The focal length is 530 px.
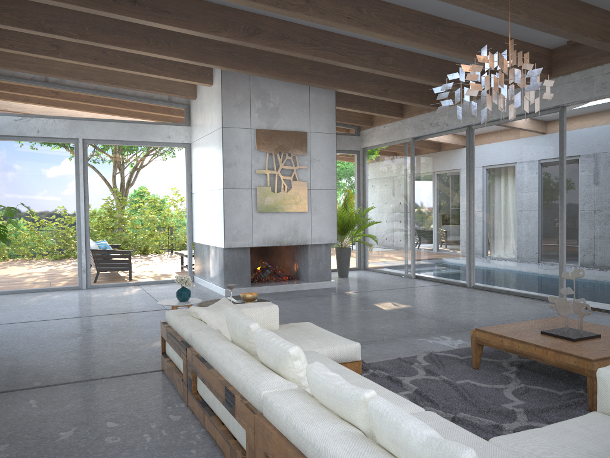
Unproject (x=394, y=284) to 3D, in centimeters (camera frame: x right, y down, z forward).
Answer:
(162, 100, 956)

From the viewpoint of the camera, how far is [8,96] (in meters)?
8.93

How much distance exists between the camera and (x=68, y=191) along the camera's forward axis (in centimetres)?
937

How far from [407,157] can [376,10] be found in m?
4.66

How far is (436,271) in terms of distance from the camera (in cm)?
982

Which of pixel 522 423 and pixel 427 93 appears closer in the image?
pixel 522 423

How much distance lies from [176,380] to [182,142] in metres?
6.91

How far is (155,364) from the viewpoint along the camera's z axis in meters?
4.67

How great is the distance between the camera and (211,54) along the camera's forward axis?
761 cm

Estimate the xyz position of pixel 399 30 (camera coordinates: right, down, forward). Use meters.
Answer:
(1.10, -2.32, 6.17)

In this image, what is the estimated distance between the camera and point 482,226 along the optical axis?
8.73 metres

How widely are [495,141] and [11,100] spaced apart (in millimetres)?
8067

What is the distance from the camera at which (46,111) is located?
9.18 m

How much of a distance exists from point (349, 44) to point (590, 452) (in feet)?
20.1

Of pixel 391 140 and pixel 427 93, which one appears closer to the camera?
pixel 427 93

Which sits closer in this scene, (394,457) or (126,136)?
(394,457)

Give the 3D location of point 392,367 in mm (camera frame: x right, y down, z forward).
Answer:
(735, 1166, 4447)

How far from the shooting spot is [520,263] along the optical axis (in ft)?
26.4

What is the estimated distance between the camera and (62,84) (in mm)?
9245

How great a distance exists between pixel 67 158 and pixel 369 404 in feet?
29.1

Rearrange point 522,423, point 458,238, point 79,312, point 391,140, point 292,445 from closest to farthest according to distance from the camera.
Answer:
1. point 292,445
2. point 522,423
3. point 79,312
4. point 458,238
5. point 391,140

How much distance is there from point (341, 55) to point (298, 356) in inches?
216

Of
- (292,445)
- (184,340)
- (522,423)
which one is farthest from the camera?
(184,340)
